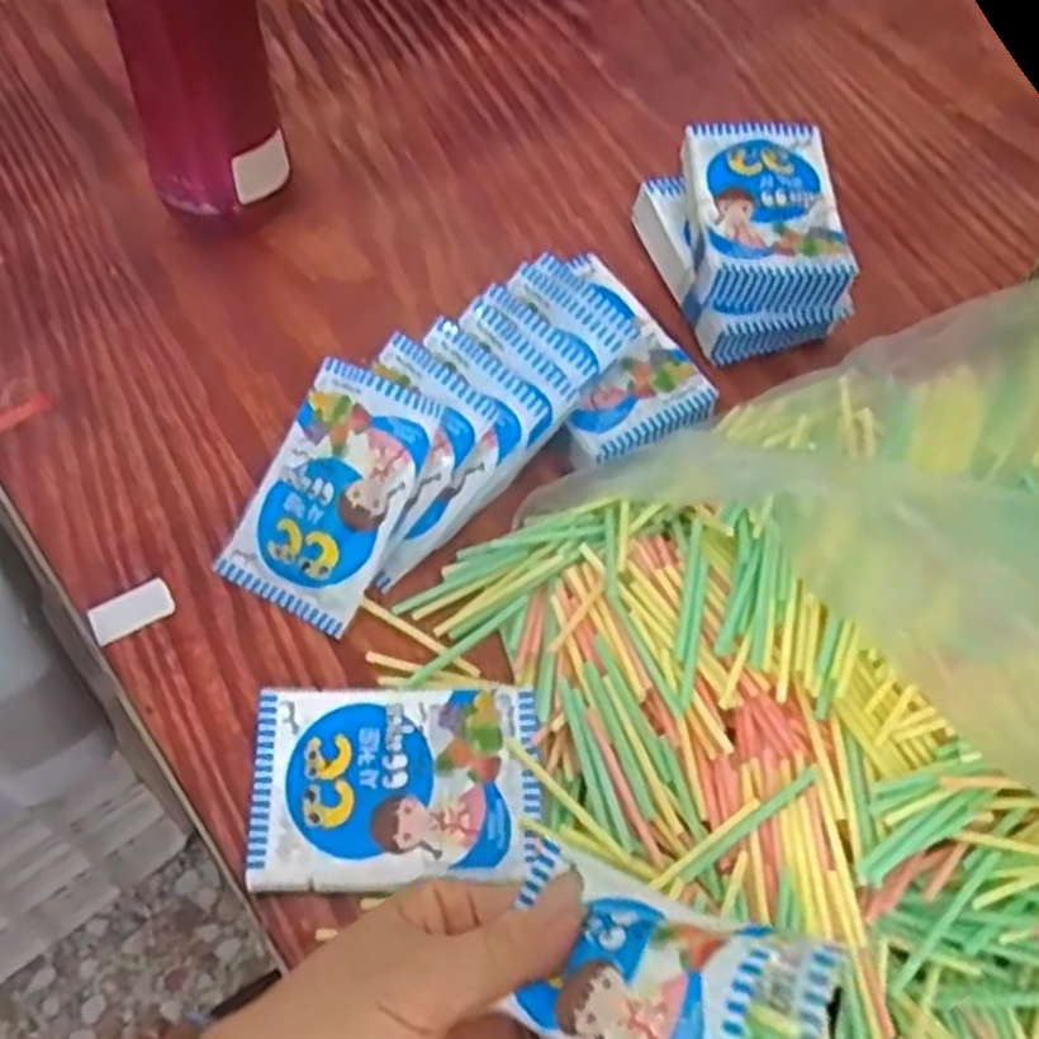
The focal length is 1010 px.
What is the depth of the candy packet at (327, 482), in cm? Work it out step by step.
Endpoints: (394, 383), (274, 604)
True size: about 10.5 cm
Apparent size = sqrt((394 - 274)^2 + (604 - 383)^2) = 251 px
Distance = focal length * true size / apparent size = 1010 * 10.5 / 251 = 42.3 cm
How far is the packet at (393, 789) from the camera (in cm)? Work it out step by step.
Endpoints: (250, 791), (540, 789)
True size: about 10.7 cm
Apparent size = sqrt((540 - 250)^2 + (791 - 789)^2) = 290 px
Distance = focal length * true size / apparent size = 1010 * 10.7 / 290 = 37.3 cm
